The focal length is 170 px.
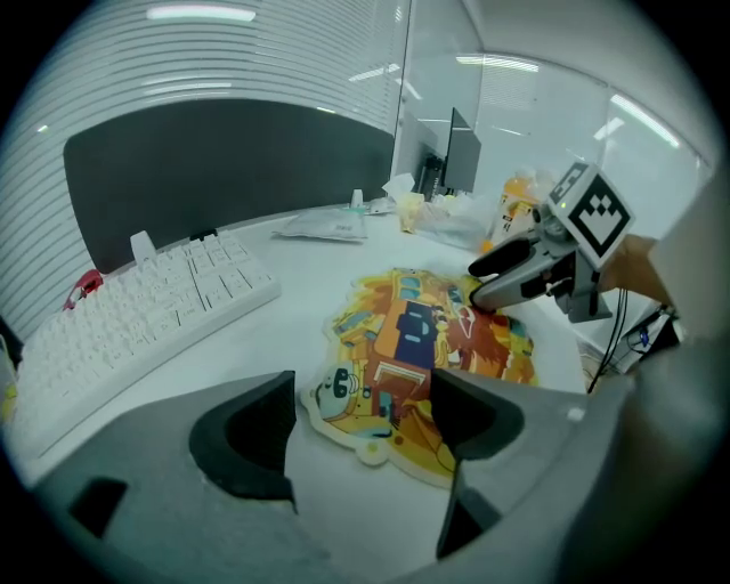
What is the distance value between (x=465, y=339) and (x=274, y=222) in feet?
1.321

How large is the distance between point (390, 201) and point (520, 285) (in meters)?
0.448

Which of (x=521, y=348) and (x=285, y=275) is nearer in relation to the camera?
(x=521, y=348)

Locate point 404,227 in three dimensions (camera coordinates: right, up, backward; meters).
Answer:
(0.092, 0.145, -0.386)

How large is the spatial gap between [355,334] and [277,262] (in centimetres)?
15.4

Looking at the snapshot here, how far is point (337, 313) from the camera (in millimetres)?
155

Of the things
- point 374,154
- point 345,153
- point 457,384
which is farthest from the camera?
point 374,154

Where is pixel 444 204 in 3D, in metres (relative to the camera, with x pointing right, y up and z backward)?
(0.217, 0.231, -0.419)

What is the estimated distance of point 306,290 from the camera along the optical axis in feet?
0.583

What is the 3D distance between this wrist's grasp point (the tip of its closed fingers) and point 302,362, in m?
0.052

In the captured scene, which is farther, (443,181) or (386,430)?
(443,181)

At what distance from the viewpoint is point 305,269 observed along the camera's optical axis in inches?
8.24

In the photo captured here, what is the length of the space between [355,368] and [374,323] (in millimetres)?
47

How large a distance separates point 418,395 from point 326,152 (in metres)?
0.502

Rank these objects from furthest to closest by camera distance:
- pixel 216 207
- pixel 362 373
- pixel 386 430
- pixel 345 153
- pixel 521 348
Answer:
1. pixel 345 153
2. pixel 216 207
3. pixel 521 348
4. pixel 362 373
5. pixel 386 430

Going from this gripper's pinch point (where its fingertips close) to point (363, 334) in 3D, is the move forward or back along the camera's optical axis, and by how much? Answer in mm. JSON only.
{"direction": "forward", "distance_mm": 28}

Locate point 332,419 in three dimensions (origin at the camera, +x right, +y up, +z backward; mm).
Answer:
(-19, -76, -85)

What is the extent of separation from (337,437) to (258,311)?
0.406 feet

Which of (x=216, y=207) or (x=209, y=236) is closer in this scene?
(x=209, y=236)

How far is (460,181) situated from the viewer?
81.2 centimetres

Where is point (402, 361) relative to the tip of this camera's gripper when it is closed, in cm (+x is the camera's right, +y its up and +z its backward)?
(2.0, 0.0, -1.1)

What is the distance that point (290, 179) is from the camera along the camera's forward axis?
335 mm

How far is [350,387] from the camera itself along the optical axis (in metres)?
0.102

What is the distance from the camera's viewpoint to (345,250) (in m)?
0.262

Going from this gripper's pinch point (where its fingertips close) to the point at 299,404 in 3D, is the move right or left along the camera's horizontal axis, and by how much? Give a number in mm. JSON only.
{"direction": "left", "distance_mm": 48}

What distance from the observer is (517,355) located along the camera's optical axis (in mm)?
127

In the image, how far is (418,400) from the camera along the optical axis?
9.7cm
